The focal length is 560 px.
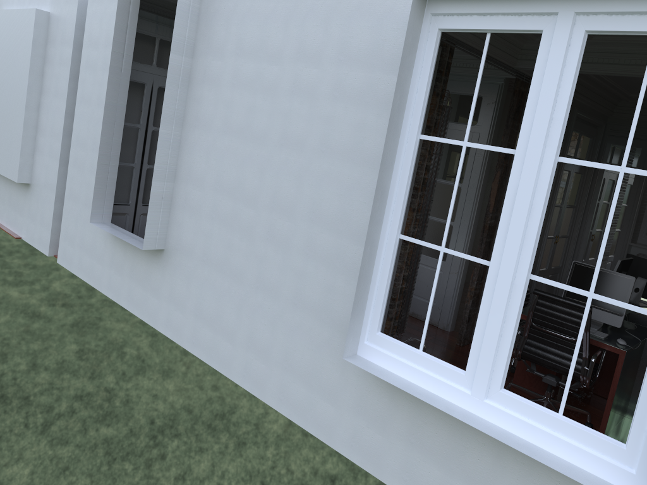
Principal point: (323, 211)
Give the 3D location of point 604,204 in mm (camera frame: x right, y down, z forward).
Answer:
(4305, -106, 8556)

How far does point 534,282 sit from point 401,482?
4346mm

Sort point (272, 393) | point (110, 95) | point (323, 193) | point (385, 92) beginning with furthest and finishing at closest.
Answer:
point (110, 95) > point (272, 393) > point (323, 193) > point (385, 92)

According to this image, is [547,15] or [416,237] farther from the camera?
[416,237]

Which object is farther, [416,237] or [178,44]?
[416,237]

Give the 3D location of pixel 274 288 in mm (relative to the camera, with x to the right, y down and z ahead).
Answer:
(-336, 529, 3836)

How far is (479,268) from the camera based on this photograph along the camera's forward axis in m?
5.63

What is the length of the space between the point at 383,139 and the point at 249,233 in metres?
1.31

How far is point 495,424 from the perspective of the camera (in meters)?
2.63

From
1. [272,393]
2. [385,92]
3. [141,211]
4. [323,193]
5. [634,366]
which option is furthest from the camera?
[141,211]

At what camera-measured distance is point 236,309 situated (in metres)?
4.10

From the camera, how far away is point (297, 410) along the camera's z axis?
3666 mm

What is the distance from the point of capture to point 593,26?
2.39m

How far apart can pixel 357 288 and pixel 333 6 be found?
5.84 feet

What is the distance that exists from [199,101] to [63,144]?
2.50 metres

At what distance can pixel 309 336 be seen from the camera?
3608 millimetres

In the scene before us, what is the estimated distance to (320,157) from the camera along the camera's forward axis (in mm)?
3578

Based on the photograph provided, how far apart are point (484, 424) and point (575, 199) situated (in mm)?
5654

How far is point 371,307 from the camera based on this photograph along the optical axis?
312 cm

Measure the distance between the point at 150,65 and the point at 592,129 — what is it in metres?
5.55

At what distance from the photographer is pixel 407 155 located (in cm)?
300

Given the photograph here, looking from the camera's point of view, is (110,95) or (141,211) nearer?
(110,95)

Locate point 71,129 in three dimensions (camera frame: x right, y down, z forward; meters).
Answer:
(-2.76, -0.89, 6.14)
